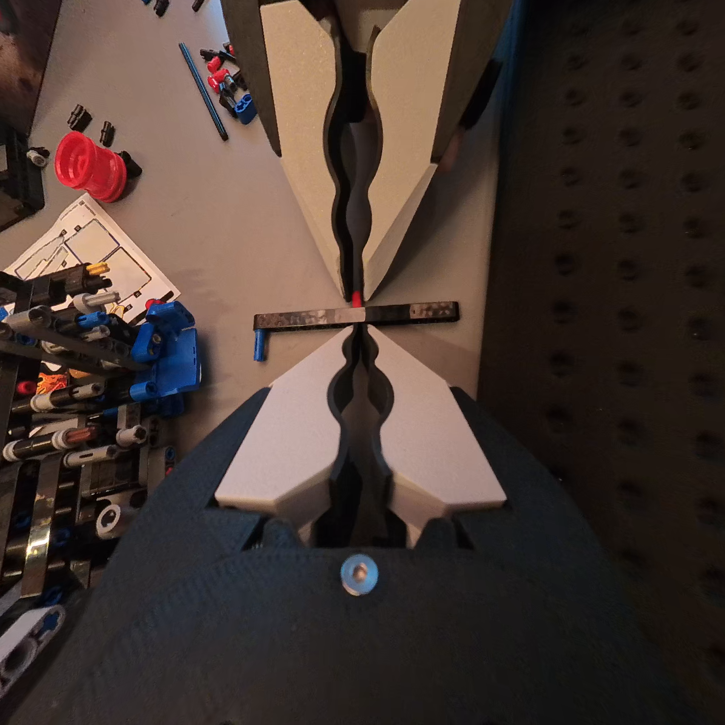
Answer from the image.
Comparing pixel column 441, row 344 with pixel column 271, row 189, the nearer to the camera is pixel column 441, row 344.
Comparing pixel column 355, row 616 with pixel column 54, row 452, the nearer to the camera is pixel column 355, row 616.
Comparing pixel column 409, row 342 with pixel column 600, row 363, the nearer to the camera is pixel column 600, row 363.
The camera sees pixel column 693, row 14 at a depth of 0.14 m.
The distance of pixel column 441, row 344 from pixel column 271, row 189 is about 0.14 m.
